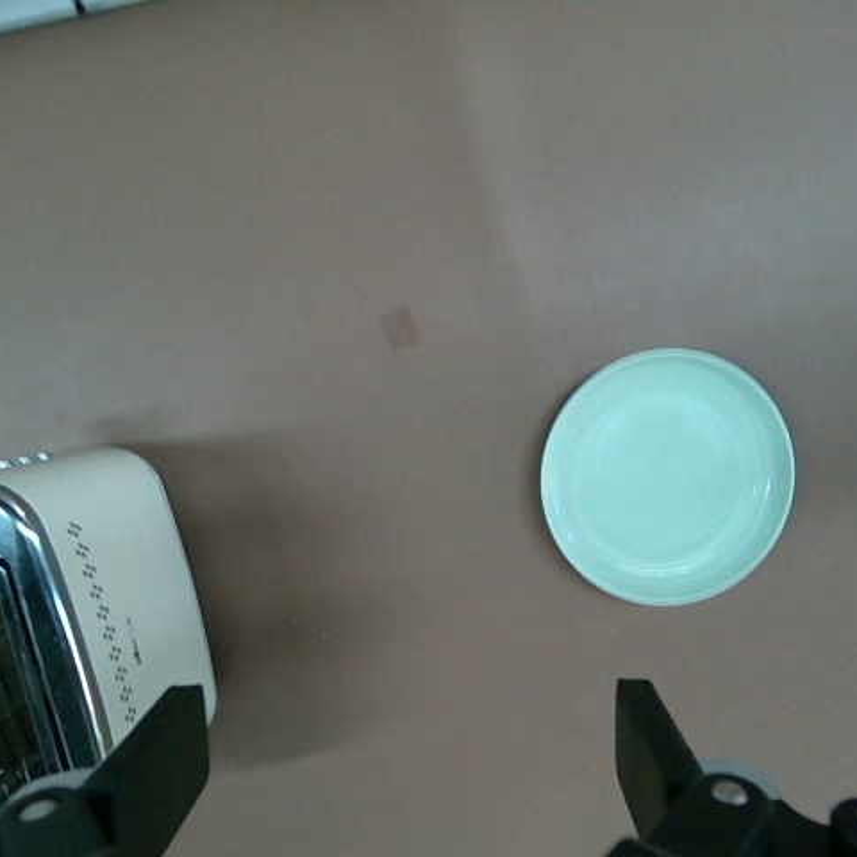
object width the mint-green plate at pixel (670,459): 200 millimeters
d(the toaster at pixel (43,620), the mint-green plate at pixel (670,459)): 444 millimeters
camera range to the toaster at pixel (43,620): 381 millimeters
